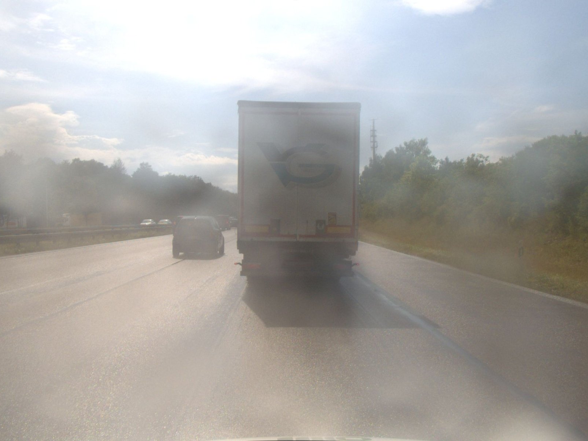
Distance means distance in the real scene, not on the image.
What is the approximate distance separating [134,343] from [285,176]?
5738 mm

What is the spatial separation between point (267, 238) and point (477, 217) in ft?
104

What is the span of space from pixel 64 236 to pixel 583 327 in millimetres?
26191

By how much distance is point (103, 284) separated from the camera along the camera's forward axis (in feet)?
45.1

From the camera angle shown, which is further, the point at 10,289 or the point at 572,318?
the point at 10,289

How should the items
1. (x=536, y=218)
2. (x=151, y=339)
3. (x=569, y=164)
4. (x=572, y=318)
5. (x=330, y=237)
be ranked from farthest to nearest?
1. (x=536, y=218)
2. (x=569, y=164)
3. (x=330, y=237)
4. (x=572, y=318)
5. (x=151, y=339)

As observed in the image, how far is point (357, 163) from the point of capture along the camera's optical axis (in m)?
12.2

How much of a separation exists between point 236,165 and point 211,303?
293 cm

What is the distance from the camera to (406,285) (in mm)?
13996

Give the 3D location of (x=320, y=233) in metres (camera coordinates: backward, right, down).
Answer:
(-12.42, 0.55, 0.25)

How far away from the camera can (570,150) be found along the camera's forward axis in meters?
34.7

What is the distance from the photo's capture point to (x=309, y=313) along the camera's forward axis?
974 centimetres

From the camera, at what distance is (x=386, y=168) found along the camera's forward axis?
12.1 metres

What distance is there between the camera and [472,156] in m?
46.5

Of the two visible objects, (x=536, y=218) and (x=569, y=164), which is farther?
(x=536, y=218)

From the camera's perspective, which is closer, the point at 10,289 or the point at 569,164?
the point at 10,289

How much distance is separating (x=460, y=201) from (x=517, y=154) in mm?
10503

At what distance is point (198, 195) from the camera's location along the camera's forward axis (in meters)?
12.1

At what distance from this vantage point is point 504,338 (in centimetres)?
777

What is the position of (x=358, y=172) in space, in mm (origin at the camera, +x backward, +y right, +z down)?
(-12207, 1336, -939)

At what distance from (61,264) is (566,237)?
72.0ft

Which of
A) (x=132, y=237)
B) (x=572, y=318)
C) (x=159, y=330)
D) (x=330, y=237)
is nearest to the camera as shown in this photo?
(x=159, y=330)

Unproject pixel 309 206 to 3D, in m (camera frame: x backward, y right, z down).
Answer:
(-12.44, 0.33, -0.28)
